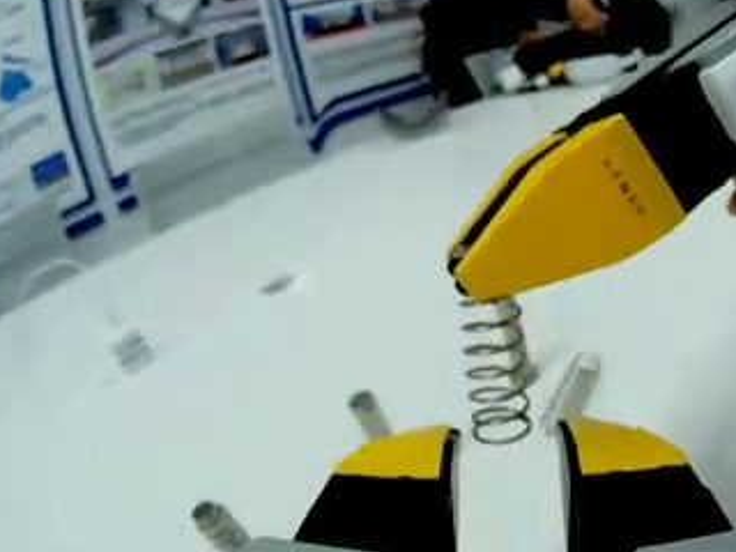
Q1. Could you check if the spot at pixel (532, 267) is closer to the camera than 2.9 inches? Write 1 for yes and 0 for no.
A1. 0

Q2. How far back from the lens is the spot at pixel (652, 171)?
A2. 3.2 inches

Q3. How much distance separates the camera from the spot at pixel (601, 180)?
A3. 3.3 inches

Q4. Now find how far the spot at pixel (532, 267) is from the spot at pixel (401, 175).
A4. 27.4 inches

